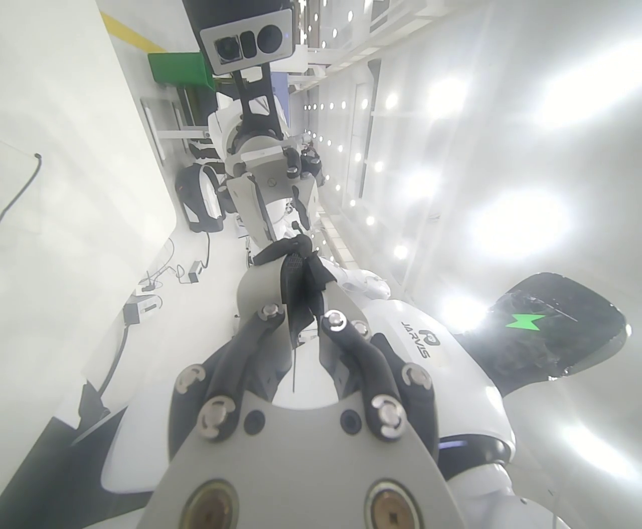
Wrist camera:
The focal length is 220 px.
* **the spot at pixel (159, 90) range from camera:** 205 centimetres
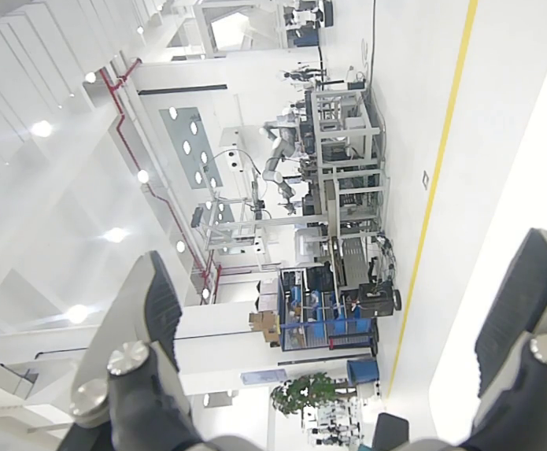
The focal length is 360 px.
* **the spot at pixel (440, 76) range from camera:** 221 centimetres
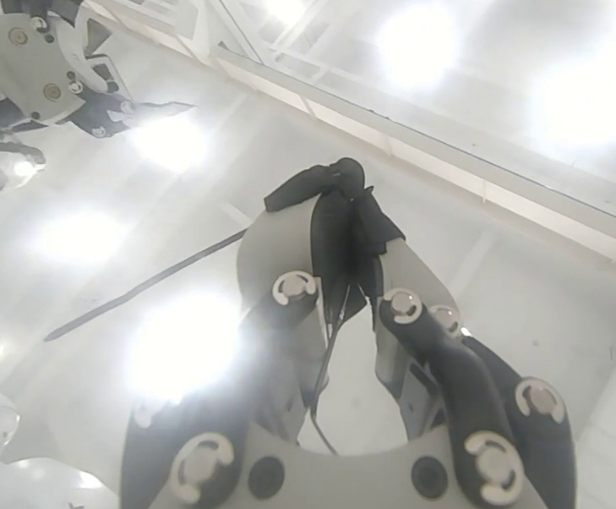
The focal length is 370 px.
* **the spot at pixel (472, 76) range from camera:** 347 centimetres
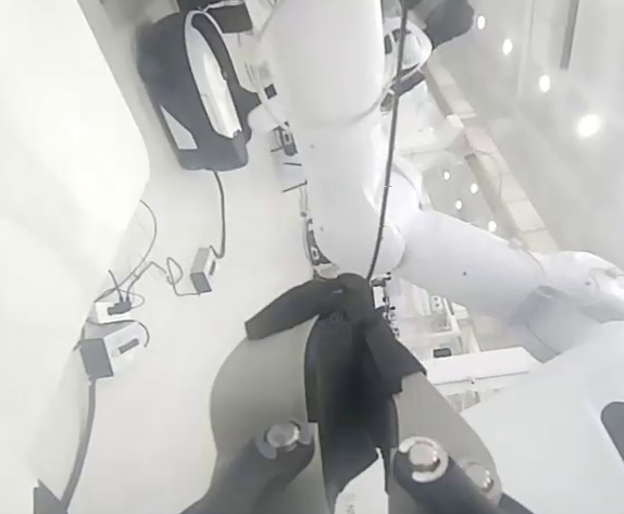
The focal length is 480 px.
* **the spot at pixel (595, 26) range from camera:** 544 centimetres
